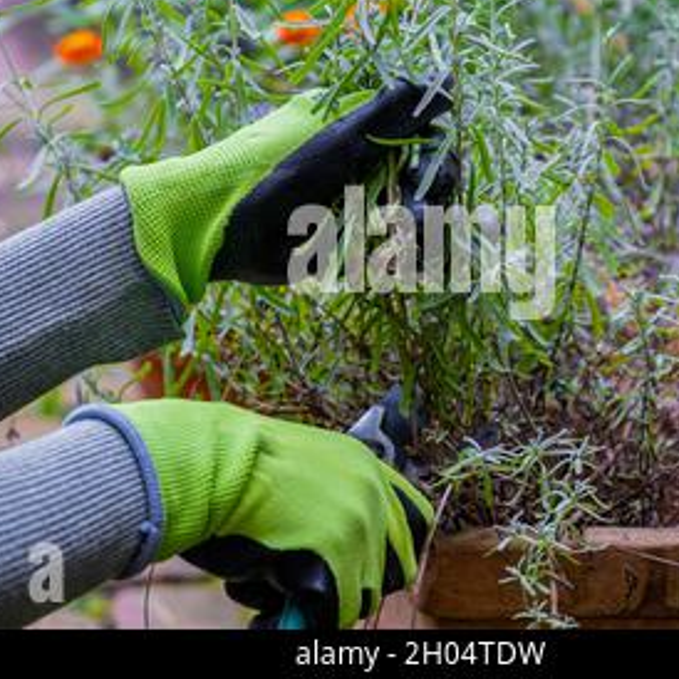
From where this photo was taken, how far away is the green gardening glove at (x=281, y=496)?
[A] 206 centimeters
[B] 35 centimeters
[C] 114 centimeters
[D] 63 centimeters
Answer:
C
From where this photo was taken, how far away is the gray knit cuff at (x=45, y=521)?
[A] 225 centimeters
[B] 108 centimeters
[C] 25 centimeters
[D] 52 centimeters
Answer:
B
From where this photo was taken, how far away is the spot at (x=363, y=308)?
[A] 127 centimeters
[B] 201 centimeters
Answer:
A
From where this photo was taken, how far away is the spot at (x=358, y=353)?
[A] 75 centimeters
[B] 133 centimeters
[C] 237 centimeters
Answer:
B
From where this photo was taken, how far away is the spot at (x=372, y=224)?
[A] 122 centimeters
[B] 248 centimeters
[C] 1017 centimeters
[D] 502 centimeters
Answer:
A
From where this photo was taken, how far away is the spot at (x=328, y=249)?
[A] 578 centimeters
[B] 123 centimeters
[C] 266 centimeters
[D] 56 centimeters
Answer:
B
